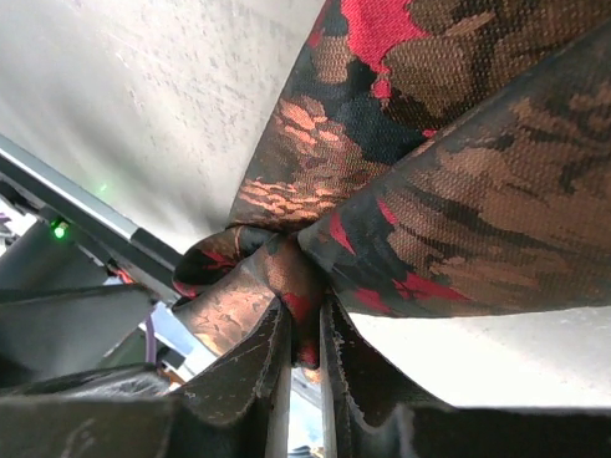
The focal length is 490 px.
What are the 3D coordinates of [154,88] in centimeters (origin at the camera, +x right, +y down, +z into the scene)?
(-3.9, -3.7, 12.9)

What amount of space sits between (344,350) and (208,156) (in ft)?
0.242

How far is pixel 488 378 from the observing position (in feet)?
0.515

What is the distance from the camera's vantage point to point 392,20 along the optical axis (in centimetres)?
6.6

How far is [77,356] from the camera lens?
22.2cm

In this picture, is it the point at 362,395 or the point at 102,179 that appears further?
the point at 102,179

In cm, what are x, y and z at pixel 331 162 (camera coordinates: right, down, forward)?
(0.5, -1.4, 10.0)

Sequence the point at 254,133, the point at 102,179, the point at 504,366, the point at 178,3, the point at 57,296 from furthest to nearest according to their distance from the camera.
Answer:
1. the point at 102,179
2. the point at 57,296
3. the point at 504,366
4. the point at 254,133
5. the point at 178,3

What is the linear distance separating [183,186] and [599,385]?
142 mm

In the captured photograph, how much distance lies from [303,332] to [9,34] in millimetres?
136

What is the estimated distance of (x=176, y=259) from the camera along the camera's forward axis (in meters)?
0.285

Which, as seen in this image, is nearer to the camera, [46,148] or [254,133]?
[254,133]

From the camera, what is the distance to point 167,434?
0.106 ft

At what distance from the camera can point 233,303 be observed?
16.1cm

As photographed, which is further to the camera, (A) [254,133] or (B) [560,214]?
(A) [254,133]

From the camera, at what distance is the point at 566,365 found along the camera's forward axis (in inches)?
4.65

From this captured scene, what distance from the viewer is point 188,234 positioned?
0.750ft

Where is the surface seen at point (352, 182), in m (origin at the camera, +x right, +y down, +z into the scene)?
(0.010, -0.010, 0.102)

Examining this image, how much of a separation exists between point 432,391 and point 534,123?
168 millimetres

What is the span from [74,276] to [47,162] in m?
0.087

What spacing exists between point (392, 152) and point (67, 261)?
29.6cm

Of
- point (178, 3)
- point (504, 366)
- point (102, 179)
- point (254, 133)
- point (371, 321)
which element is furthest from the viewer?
point (102, 179)

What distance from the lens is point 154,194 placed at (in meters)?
0.207
